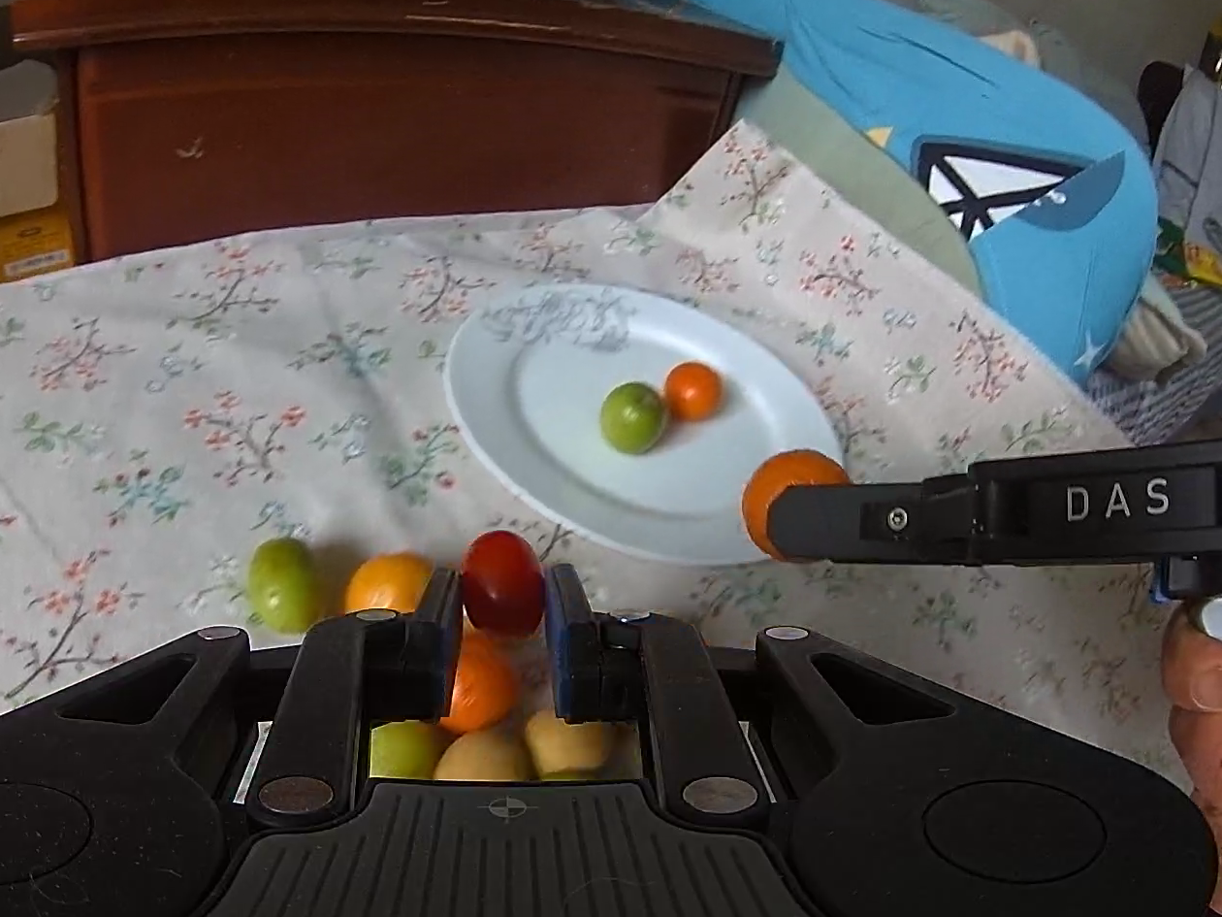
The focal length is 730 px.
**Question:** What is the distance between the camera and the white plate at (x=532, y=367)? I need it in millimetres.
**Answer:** That's 365 mm.

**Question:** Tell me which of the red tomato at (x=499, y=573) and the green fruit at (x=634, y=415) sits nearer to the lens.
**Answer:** The red tomato, by the look of it.

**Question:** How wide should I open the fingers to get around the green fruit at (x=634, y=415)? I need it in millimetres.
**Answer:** 31 mm wide.

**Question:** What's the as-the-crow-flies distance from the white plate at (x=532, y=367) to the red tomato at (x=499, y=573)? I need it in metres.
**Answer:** Roughly 0.224 m in a straight line.

